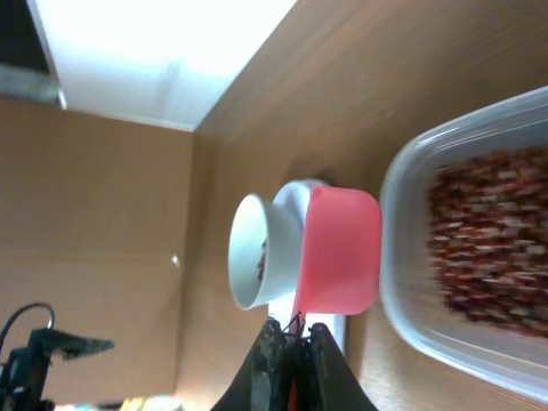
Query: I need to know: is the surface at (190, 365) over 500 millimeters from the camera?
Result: Yes
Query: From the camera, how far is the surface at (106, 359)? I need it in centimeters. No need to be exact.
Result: About 108 centimeters
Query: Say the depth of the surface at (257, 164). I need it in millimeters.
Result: About 654 millimeters
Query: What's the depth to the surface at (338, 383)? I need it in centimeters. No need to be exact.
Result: About 6 centimeters
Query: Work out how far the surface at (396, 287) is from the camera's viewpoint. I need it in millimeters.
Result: About 205 millimeters
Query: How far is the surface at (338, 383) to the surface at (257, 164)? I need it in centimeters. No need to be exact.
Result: About 60 centimeters
